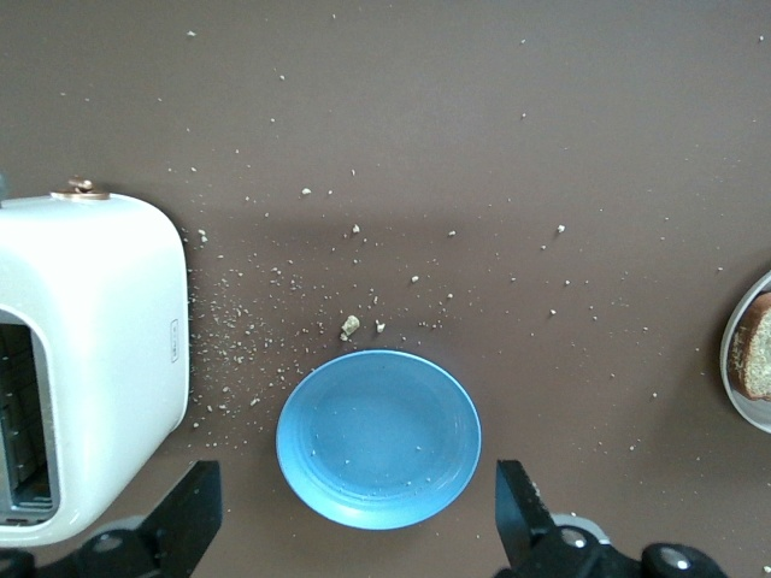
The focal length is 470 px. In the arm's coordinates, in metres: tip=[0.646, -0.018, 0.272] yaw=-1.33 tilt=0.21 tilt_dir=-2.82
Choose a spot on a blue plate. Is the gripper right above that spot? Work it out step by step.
Blue plate: at (380, 440)
Going straight down, the gripper lands at: (372, 274)
Gap right in the picture: about 0.003 m
Gap up in the picture: about -0.171 m
Picture right, in the arm's axes = (cos(yaw), sin(yaw)) = (cos(-1.33), sin(-1.33)) = (0.238, -0.971)
Picture up, in the arm's axes = (-sin(yaw), cos(yaw)) = (0.971, 0.238)
Move = gap right * picture right + gap up * picture up = 0.003 * (0.238, -0.971) + (-0.171) * (0.971, 0.238) = (-0.165, -0.044) m
Target = tip + move = (0.646, -0.018) + (-0.165, -0.044) = (0.481, -0.062) m
Distance to move = sqrt((-0.165)^2 + (-0.044)^2) = 0.171 m
Lined up (within 0.02 m)? 0.171 >= 0.02, so no
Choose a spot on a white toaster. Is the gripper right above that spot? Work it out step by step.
White toaster: at (86, 348)
Going straight down, the gripper lands at: (372, 274)
Gap right in the picture: about -0.172 m
Gap up in the picture: about -0.003 m
Picture right, in the arm's axes = (cos(yaw), sin(yaw)) = (cos(-1.33), sin(-1.33)) = (0.238, -0.971)
Picture up, in the arm's axes = (-sin(yaw), cos(yaw)) = (0.971, 0.238)
Move = gap right * picture right + gap up * picture up = -0.172 * (0.238, -0.971) + (-0.003) * (0.971, 0.238) = (-0.044, 0.166) m
Target = tip + move = (0.646, -0.018) + (-0.044, 0.166) = (0.602, 0.148) m
Distance to move = sqrt((-0.044)^2 + 0.166^2) = 0.172 m
Lined up (within 0.02 m)? 0.172 >= 0.02, so no
